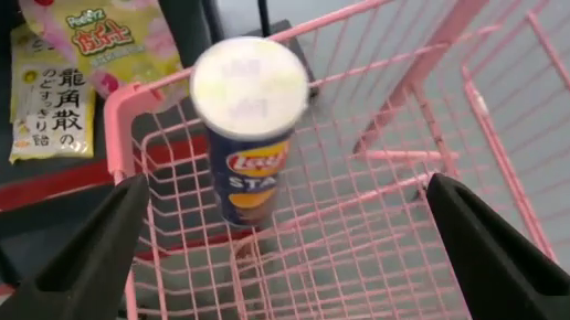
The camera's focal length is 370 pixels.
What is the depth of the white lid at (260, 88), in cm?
20.6
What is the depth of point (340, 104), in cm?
110.7
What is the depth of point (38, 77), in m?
0.553
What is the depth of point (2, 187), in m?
0.547
